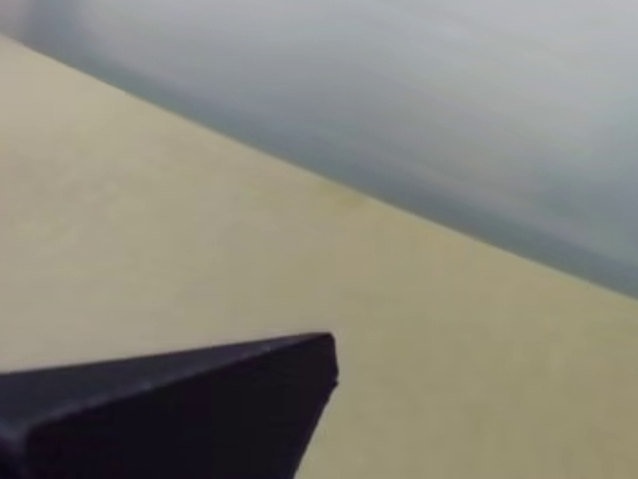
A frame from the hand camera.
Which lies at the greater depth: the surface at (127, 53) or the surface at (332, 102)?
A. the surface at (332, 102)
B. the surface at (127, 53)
B. the surface at (127, 53)
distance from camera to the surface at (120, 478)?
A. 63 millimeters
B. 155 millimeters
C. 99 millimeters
A. 63 millimeters
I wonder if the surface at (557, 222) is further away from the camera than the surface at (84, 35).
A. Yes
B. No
B. No
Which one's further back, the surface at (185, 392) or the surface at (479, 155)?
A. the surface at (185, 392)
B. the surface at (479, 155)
B. the surface at (479, 155)
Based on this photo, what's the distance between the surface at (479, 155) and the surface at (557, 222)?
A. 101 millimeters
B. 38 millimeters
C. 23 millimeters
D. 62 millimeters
A. 101 millimeters
